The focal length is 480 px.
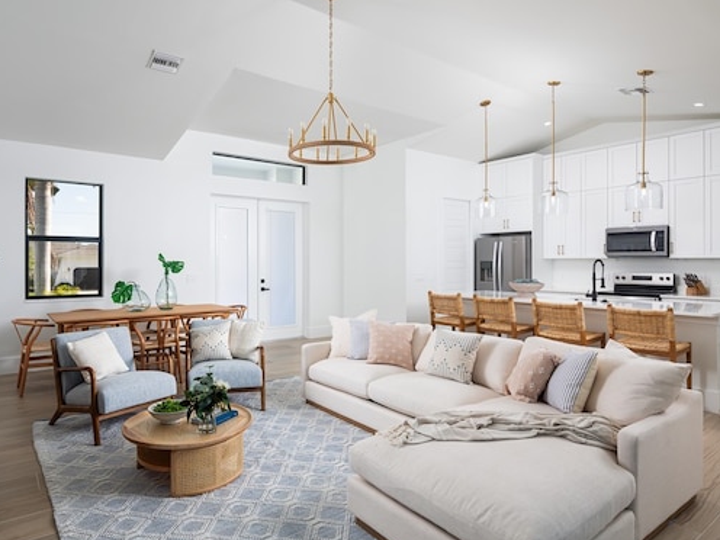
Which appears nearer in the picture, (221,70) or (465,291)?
(221,70)

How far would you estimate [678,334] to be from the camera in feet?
15.5

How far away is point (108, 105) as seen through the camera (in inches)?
187

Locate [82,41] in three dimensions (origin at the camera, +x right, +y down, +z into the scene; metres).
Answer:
(-2.32, -1.91, 3.82)

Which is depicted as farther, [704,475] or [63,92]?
[63,92]

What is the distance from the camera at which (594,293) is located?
557 cm

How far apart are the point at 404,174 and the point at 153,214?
140 inches

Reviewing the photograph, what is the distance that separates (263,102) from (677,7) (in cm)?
388

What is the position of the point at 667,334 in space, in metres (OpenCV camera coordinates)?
(2.52, 0.53, 4.24)

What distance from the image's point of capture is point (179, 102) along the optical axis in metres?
4.92

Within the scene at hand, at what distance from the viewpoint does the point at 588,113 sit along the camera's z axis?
21.4ft

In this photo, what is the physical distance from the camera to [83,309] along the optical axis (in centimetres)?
550

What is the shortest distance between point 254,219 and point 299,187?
3.05 ft

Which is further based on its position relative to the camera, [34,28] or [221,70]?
[221,70]

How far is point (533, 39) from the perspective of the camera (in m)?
4.06

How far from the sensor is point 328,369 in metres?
4.20

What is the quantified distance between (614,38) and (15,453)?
539cm

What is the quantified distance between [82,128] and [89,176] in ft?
2.47

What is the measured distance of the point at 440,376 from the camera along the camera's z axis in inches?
148

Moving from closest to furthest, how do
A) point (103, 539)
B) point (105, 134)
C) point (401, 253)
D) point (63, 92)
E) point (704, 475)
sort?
1. point (103, 539)
2. point (704, 475)
3. point (63, 92)
4. point (105, 134)
5. point (401, 253)

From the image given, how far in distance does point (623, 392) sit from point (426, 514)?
4.47 ft

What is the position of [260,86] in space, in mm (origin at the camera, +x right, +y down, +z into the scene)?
(-1085, -1987, 5125)

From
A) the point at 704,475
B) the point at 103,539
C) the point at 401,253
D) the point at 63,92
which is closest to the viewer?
the point at 103,539
